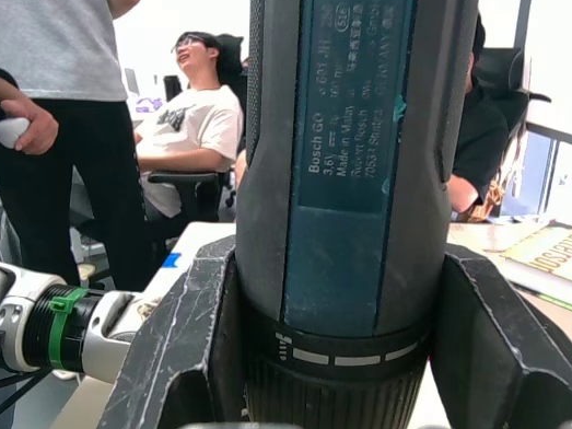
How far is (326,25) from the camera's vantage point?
5.8cm

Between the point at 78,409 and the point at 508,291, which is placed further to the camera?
the point at 78,409

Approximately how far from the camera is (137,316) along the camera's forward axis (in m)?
0.32

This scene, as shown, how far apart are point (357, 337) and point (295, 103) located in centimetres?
3.8

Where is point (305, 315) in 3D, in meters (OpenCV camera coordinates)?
(0.003, 0.016, 0.069)

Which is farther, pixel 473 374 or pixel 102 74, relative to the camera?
pixel 102 74

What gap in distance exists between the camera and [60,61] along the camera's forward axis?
3.291ft

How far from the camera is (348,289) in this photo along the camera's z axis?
6.7cm

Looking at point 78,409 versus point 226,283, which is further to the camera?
point 78,409

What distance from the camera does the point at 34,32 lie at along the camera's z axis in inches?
38.63

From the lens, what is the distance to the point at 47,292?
1.057 ft

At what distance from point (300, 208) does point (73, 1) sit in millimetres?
1154

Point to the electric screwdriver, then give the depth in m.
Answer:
(350, 159), 0.061 m

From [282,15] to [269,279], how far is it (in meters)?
0.04

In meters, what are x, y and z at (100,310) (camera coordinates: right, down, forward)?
(-0.132, 0.068, 0.313)

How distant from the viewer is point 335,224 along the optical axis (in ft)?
0.21

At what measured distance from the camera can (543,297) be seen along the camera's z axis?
46.2 cm
